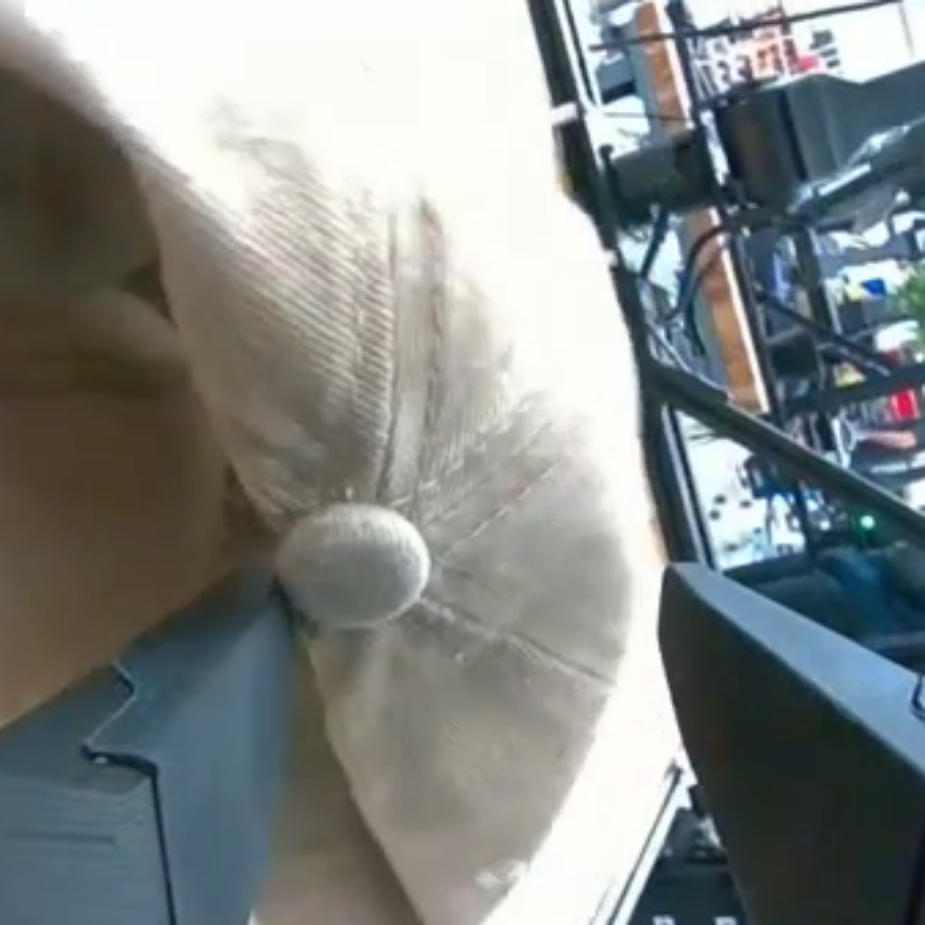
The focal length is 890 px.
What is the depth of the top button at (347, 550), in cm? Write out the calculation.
True span ≈ 1.4 cm
Endpoints: (331, 509), (377, 624)
Span in the image = √((377 − 331)² + (624 − 509)²) = 124 px
Depth = focal length × true span / span in the image = 890 × 1.4 / 124 = 10.0 cm
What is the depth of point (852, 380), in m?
1.829
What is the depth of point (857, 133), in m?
0.588
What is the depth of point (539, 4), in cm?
65.7
